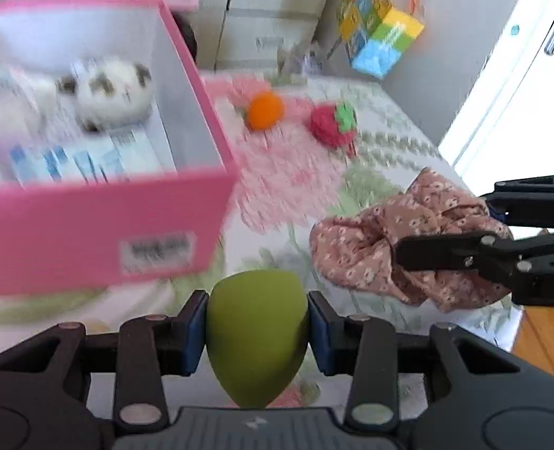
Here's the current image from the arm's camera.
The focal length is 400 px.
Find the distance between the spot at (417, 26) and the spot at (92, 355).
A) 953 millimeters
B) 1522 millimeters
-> A)
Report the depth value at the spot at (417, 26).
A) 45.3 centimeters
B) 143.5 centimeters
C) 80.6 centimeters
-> C)
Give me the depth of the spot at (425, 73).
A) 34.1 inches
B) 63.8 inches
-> A)
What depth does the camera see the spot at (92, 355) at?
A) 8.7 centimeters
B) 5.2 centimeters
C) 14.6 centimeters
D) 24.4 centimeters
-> A)
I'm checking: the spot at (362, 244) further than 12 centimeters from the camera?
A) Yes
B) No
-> A)
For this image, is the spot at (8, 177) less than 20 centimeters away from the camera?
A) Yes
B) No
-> B)
